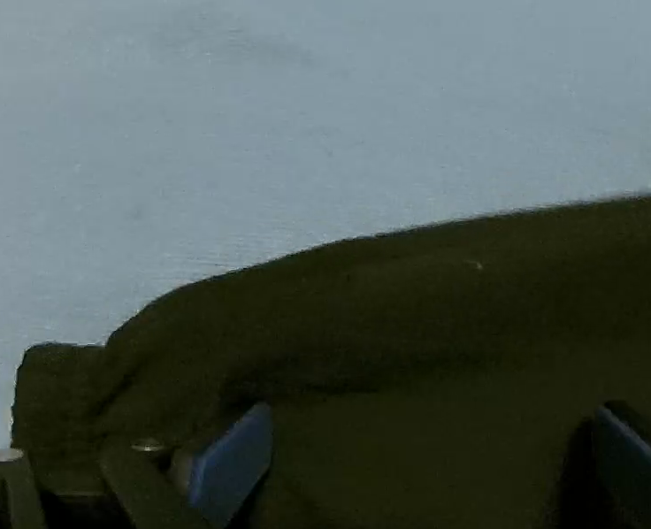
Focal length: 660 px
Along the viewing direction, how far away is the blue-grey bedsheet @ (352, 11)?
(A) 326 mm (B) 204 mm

B

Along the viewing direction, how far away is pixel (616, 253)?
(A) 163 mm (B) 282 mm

A

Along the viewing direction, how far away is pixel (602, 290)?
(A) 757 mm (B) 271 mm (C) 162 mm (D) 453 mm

C

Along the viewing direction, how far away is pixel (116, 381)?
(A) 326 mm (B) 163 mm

B

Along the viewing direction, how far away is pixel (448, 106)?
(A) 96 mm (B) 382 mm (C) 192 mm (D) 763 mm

C

